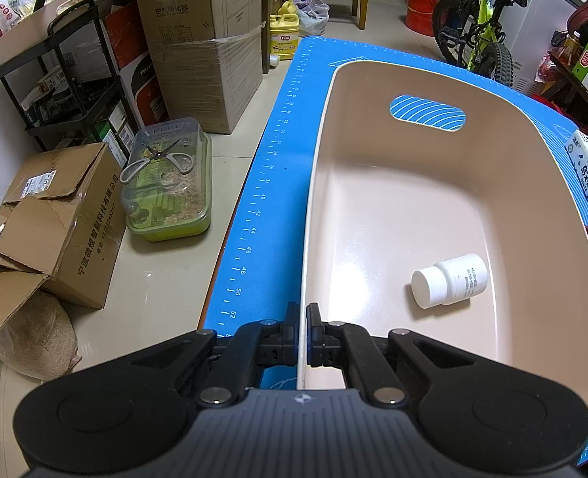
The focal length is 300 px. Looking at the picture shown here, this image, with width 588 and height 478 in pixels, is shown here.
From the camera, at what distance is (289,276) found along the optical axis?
24.6cm

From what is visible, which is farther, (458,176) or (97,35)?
(97,35)

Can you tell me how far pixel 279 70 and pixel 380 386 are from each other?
138.4cm

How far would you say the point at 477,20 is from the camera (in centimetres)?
75.5

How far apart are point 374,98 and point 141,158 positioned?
2.200ft

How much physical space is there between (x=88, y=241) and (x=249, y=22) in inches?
32.64

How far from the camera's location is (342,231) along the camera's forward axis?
26.6 cm

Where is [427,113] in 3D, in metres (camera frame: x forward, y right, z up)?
(0.364, 0.189, 0.180)

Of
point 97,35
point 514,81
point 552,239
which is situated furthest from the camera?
point 514,81

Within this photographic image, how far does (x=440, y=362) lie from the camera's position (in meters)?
0.071

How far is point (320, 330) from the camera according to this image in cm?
10.6

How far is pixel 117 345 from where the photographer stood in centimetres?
61.8

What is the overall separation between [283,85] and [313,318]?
1.200ft

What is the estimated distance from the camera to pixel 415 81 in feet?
0.739

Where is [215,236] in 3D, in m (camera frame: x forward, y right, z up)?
(0.776, -0.210, 0.007)

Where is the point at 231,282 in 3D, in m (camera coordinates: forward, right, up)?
(0.242, -0.052, -0.037)

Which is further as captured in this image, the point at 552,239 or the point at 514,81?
the point at 514,81

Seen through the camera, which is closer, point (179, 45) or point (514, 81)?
point (179, 45)

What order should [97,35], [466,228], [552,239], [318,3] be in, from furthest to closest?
1. [318,3]
2. [97,35]
3. [466,228]
4. [552,239]

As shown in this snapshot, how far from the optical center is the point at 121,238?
748 millimetres

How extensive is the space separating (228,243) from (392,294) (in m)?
0.149

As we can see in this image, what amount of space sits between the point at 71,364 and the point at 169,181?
21.98 inches

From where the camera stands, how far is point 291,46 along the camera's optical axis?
118.3 cm
